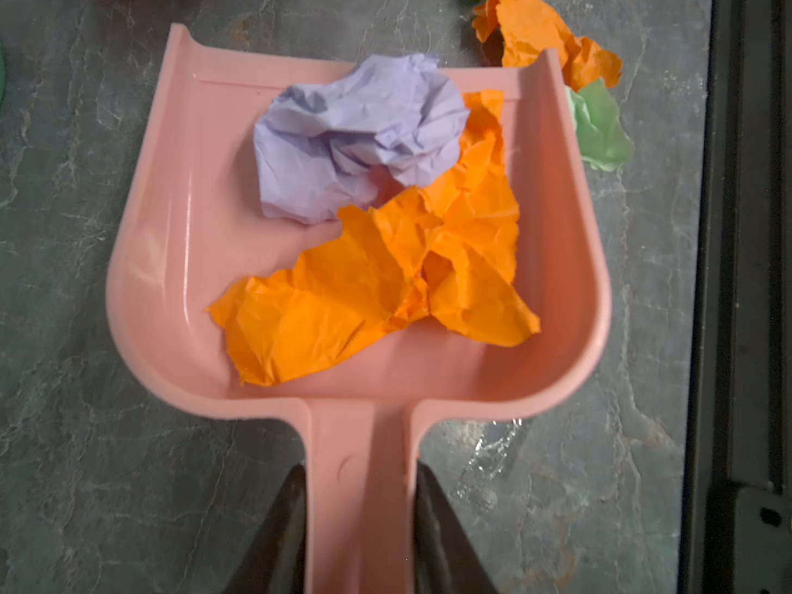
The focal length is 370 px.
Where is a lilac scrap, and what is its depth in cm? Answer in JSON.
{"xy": [385, 118], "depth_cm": 11.8}
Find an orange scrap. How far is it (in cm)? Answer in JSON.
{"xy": [527, 19], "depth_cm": 20.0}
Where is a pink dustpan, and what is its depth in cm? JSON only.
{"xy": [197, 235], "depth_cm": 12.8}
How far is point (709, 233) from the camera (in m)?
0.204
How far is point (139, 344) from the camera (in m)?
0.093
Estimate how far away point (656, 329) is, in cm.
18.8
